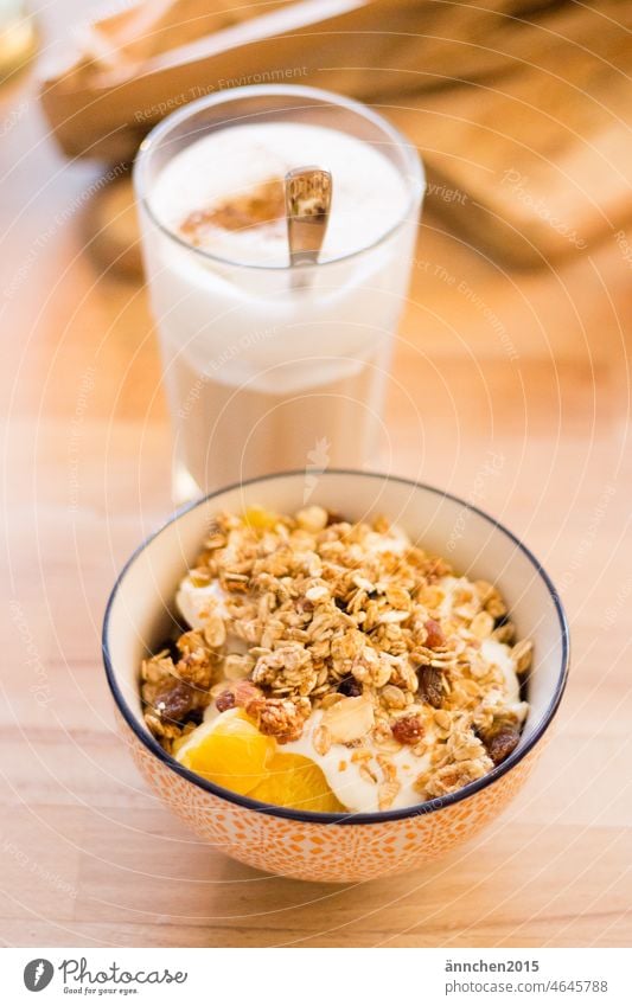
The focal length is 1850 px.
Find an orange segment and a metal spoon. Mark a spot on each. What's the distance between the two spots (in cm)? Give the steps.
Orange segment: at (295, 786), depth ≈ 50.5 cm
Metal spoon: at (306, 215), depth ≈ 57.8 cm
Offset in the image plane ≈ 16.7 cm
Depth offset = 57.8 − 50.5 = 7.3 cm
Straight-line distance = √(offset in the image plane² + depth offset²) = √(16.7² + 7.3²) = 18.2 cm
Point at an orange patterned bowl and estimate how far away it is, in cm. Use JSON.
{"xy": [320, 830], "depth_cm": 48.2}
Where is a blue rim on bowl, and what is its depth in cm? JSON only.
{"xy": [312, 813], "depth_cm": 47.9}
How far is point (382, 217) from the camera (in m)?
0.601
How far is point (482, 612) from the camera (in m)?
0.551
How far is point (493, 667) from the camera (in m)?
0.533
